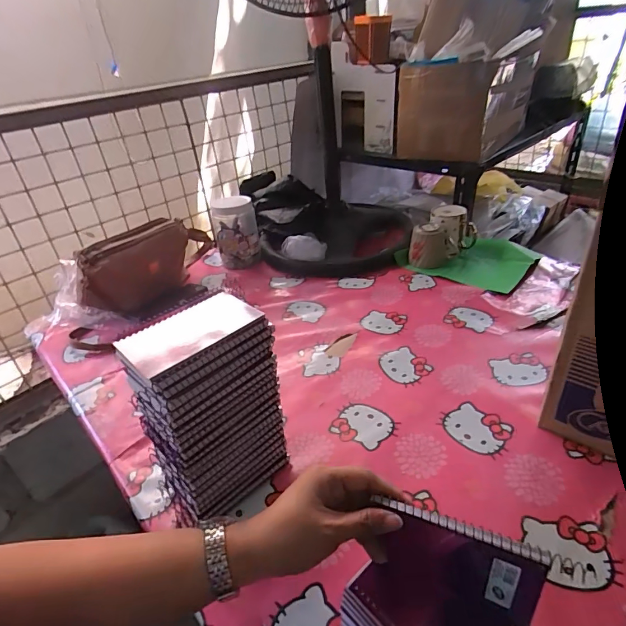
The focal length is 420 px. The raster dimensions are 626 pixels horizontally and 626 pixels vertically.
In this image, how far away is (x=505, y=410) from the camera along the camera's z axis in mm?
576

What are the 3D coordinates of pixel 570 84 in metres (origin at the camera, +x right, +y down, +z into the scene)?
(0.777, -0.691, 1.268)

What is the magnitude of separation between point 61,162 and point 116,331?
360 mm

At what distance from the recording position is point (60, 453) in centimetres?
96.1

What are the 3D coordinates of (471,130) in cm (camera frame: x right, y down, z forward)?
(36.2, -41.8, 96.0)

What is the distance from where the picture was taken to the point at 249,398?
45.8 cm

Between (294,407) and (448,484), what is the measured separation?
0.778ft

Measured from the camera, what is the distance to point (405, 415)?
0.58 metres

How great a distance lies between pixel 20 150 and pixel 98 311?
0.34 m

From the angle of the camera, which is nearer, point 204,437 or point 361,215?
point 204,437

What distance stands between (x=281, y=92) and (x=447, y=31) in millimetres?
464

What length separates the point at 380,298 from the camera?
830mm

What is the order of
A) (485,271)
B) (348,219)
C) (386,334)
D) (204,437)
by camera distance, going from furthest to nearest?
(348,219) > (485,271) > (386,334) > (204,437)

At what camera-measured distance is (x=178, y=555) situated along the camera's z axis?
321 mm

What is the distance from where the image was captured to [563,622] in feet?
1.25

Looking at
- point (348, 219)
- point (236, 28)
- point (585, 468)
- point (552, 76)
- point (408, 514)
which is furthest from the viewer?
point (236, 28)

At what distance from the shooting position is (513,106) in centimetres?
107.0

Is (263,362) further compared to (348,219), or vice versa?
(348,219)

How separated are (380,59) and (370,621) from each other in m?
1.20

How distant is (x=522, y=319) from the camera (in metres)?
0.74

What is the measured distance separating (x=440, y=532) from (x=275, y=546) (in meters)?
0.13

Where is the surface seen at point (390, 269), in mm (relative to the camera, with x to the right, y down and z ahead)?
(172, -96, 929)
